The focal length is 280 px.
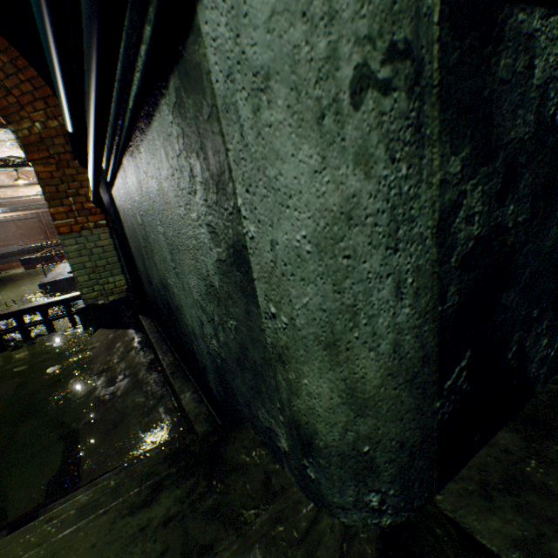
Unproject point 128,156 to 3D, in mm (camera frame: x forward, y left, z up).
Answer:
(1251, 674, 549)

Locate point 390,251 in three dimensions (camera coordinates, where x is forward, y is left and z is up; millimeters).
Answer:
(408, -163, 40)

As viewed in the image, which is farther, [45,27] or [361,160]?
[45,27]

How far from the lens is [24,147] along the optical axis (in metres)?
3.67

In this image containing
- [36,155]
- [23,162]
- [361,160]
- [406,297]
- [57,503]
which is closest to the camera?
[361,160]

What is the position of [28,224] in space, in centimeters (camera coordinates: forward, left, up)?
(3731, 3352, 729)

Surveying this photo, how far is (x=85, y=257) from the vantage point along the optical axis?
13.8ft

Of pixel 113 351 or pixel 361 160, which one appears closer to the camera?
pixel 361 160

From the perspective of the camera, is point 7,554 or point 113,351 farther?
point 113,351

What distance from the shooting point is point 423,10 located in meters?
0.35

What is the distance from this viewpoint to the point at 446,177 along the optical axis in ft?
1.42

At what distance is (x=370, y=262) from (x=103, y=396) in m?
2.80

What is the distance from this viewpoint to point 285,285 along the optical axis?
46 centimetres

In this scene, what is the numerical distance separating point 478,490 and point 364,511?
0.26 m

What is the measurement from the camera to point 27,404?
9.01 ft

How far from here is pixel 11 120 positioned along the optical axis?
3568 millimetres

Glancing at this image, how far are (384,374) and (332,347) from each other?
0.10 metres

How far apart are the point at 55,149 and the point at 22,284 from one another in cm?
4444

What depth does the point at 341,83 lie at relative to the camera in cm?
34

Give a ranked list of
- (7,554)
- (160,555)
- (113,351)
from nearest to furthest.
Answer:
(160,555) < (7,554) < (113,351)

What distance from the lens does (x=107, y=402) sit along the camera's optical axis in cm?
230

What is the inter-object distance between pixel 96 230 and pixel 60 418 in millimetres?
2695

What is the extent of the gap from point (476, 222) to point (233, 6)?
498 millimetres
